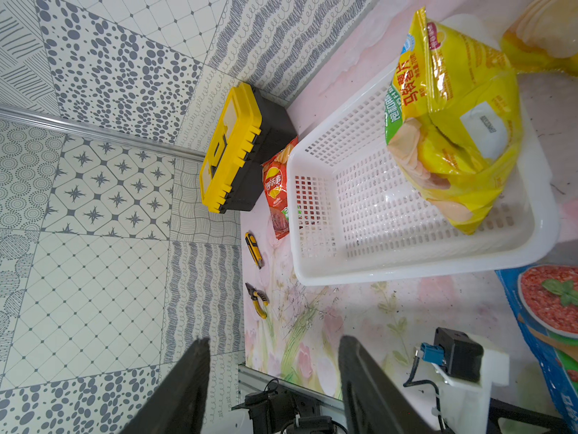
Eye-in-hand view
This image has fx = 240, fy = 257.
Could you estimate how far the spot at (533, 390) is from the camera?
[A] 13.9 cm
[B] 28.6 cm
B
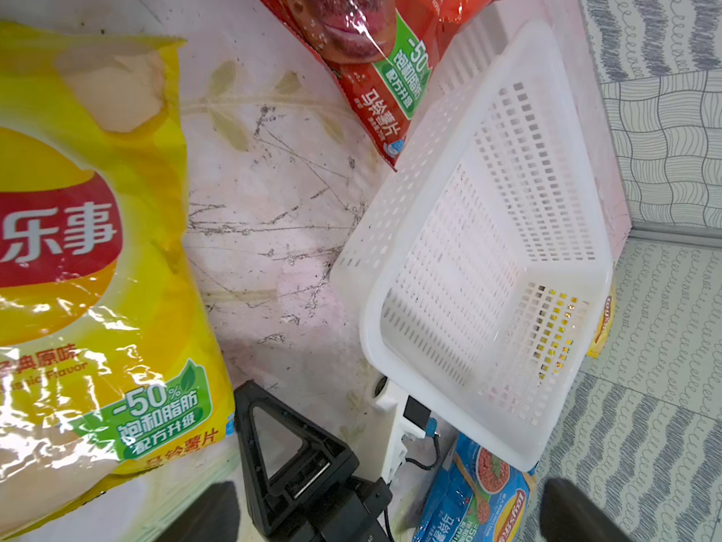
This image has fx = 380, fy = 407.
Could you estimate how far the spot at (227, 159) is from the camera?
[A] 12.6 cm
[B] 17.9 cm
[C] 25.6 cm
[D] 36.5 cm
C
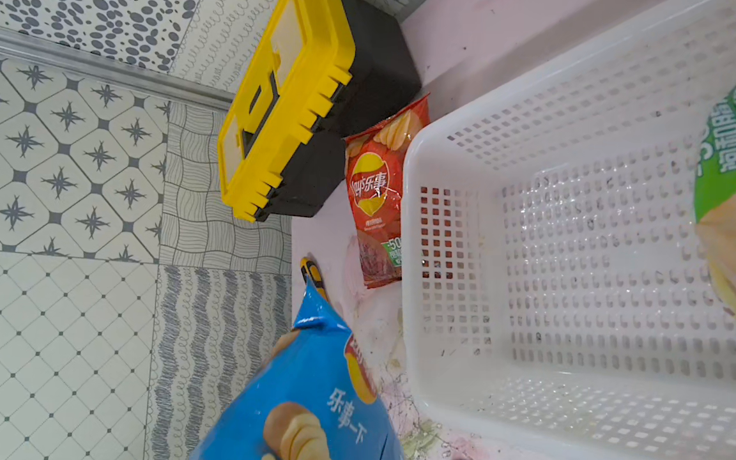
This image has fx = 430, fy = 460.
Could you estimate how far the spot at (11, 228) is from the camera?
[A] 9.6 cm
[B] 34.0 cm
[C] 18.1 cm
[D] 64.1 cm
D
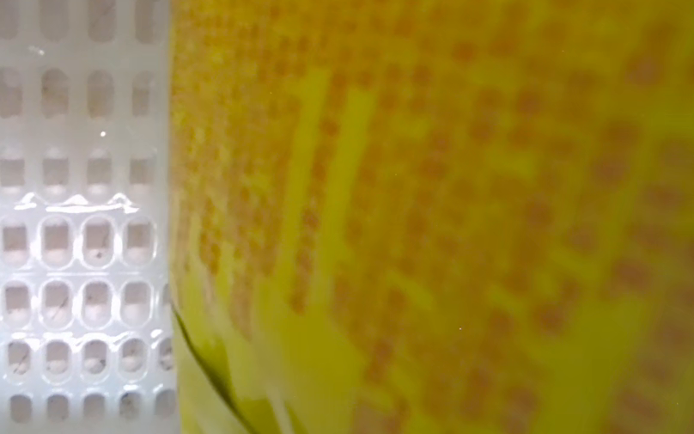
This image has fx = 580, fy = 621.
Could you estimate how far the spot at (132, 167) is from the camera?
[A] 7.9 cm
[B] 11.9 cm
B
